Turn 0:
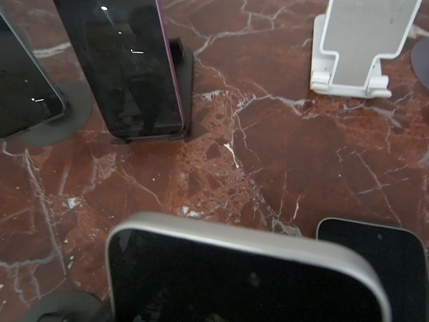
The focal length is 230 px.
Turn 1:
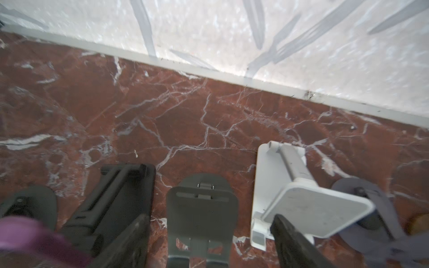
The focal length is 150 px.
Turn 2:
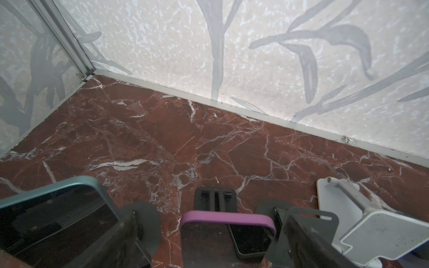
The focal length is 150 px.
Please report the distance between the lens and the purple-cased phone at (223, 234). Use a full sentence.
The z-distance from the camera to the purple-cased phone at (223, 234) is 111 millimetres.

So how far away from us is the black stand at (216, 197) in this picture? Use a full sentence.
From the viewpoint of this photo, the black stand at (216, 197) is 225 millimetres away.

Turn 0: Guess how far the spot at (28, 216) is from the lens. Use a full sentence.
The spot at (28, 216) appears at a camera distance of 224 millimetres.

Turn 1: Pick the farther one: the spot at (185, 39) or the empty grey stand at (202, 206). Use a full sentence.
Between the spot at (185, 39) and the empty grey stand at (202, 206), the object deeper in the scene is the spot at (185, 39).

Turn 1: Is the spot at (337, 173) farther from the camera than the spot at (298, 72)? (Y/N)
N

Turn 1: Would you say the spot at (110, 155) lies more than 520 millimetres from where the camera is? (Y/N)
N

